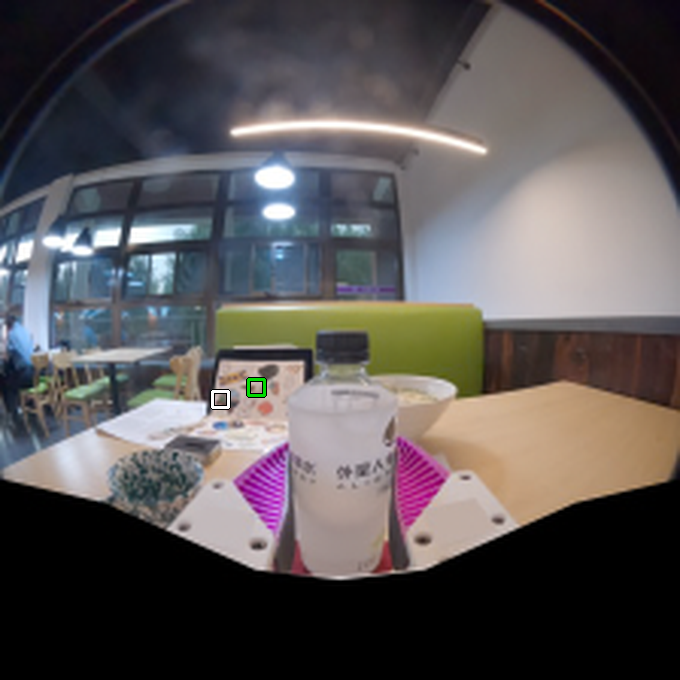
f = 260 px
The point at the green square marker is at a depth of 0.70 m.
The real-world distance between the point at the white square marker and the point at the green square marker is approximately 0.11 m.
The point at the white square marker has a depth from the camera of 0.67 m.
